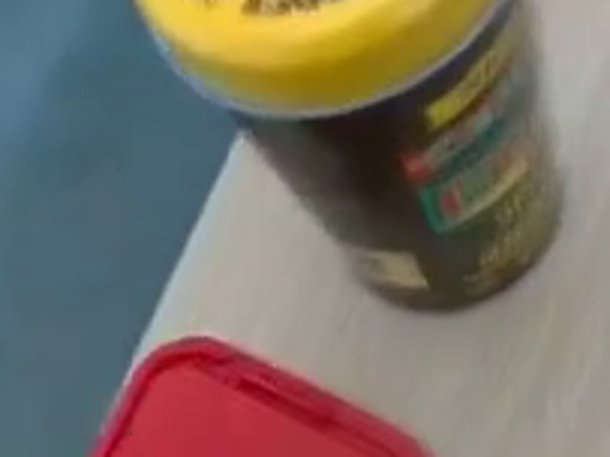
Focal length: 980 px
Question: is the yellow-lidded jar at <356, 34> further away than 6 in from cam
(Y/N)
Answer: N.

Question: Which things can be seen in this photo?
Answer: A dark jar with a yellow lid and a red plastic object with rounded corners are in view.

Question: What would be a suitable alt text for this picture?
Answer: Blurry close-up of a yellow-lidded dark jar and a red plastic item on a pale surface.

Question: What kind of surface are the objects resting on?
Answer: A pale, light-coloured tabletop

